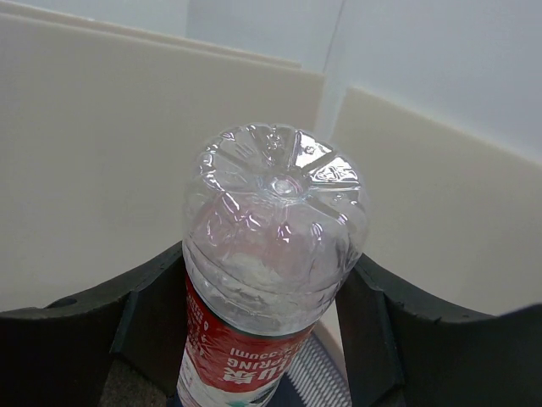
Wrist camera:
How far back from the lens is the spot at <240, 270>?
9 cm.
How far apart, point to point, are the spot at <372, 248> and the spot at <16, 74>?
60 cm.
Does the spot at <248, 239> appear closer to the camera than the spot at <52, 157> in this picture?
Yep.
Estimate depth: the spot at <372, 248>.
60 cm.
